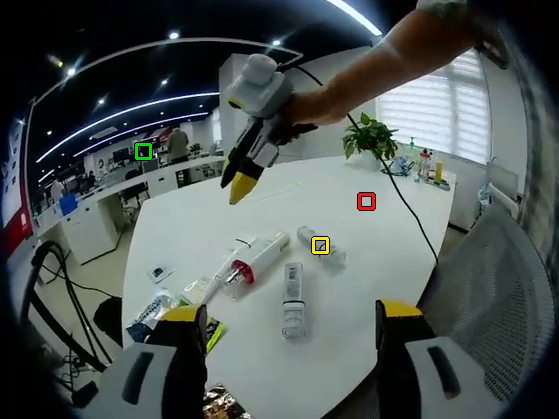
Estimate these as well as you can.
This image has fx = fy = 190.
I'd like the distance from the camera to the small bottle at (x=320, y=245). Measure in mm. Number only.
335
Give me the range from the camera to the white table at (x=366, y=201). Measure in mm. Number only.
576
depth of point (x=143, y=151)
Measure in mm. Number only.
3411
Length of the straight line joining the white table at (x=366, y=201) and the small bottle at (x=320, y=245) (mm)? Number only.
335
